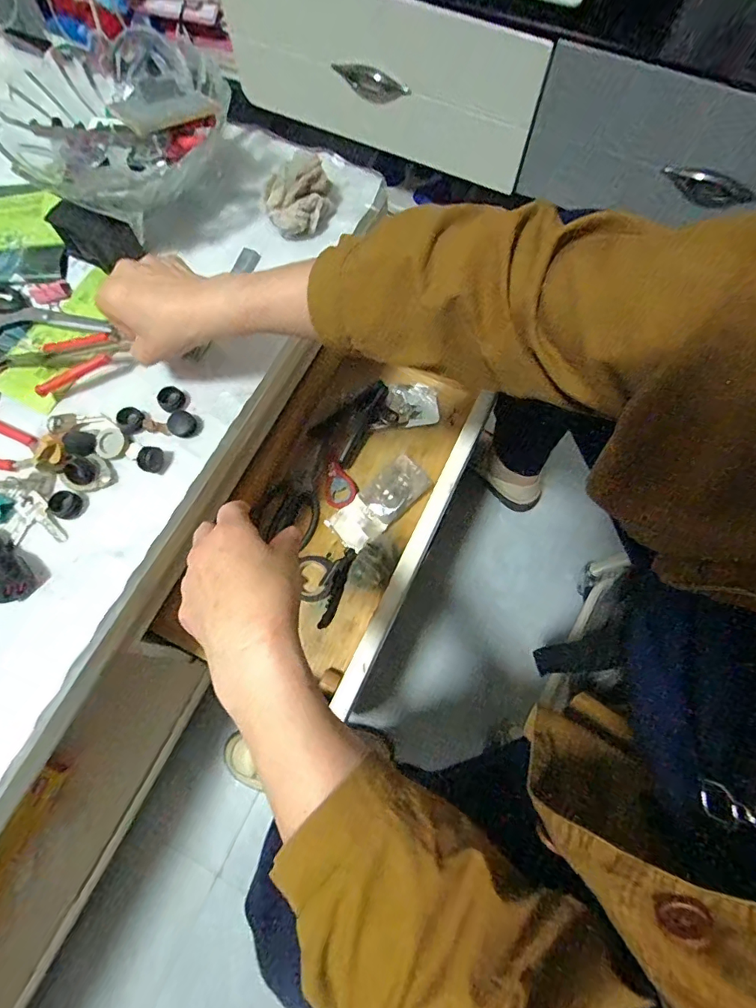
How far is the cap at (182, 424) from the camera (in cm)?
44.1
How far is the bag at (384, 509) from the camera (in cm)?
69.5
